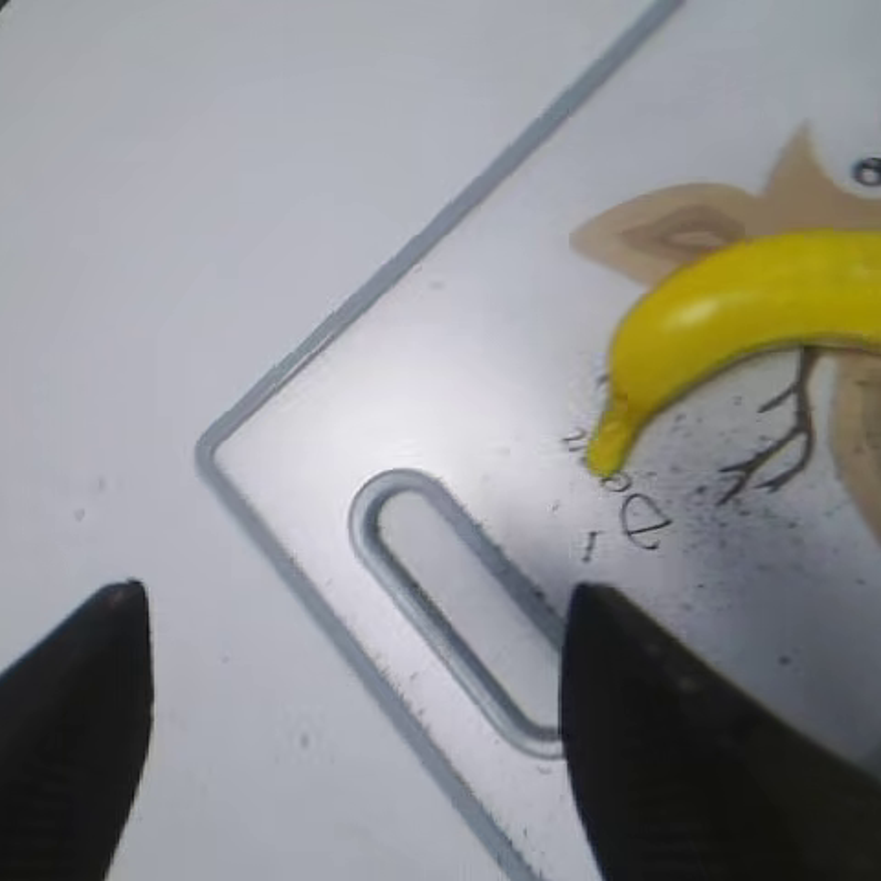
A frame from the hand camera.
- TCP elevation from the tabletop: 20.5 cm
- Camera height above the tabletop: 32.3 cm
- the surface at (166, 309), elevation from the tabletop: 0.0 cm
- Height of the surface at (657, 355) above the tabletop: 3.0 cm
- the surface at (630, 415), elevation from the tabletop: 2.0 cm
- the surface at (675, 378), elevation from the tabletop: 2.6 cm
